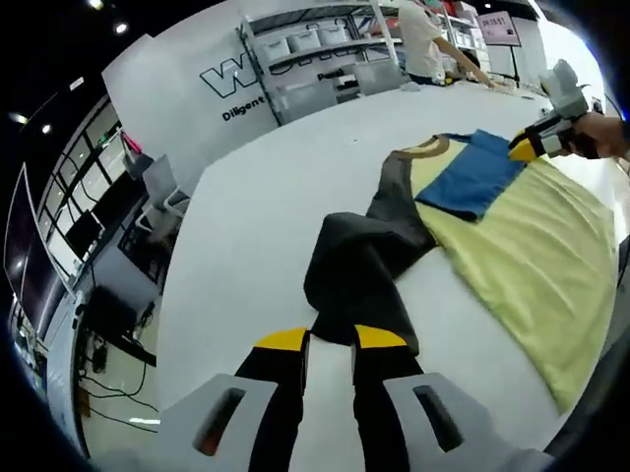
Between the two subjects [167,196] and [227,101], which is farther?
[227,101]

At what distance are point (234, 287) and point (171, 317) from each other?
127 millimetres

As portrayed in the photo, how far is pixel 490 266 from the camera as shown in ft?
0.481

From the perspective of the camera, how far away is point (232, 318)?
20.9 cm

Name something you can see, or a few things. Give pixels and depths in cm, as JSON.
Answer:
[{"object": "grey sleeve", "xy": [359, 280], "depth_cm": 15.2}, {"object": "white table", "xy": [256, 197], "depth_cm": 40.3}]

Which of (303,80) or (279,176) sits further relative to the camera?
(303,80)

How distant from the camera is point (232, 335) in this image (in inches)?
7.55

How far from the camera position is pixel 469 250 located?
0.551 ft

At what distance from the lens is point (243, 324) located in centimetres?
19.8

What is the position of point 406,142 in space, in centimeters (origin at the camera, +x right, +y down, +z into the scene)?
(17.9, -19.4, 37.8)

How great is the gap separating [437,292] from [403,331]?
0.056m

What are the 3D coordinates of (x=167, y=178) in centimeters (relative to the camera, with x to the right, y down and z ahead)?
(-137.4, -51.5, 146.9)

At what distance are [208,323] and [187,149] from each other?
2.546 m

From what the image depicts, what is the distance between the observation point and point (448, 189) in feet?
0.771

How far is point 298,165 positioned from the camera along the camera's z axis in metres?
0.445

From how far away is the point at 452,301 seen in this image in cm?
14.6

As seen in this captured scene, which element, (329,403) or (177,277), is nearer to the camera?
(329,403)

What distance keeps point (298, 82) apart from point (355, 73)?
79.9 centimetres
